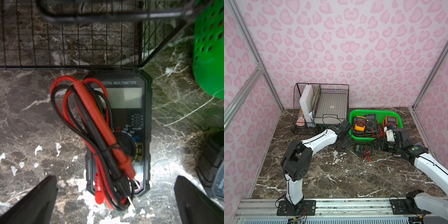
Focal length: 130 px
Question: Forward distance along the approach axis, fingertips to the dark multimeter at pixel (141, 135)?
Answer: The forward distance from the fingertips along the gripper's pointing direction to the dark multimeter at pixel (141, 135) is 3.5 cm.

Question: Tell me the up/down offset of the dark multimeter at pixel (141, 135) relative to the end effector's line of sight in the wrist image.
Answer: Looking through the wrist camera, the vertical separation between the gripper's forward line and the dark multimeter at pixel (141, 135) is 1.5 cm up.

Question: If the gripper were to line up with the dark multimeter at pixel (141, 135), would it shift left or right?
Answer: With respect to the fingers, the dark multimeter at pixel (141, 135) is located on the right.

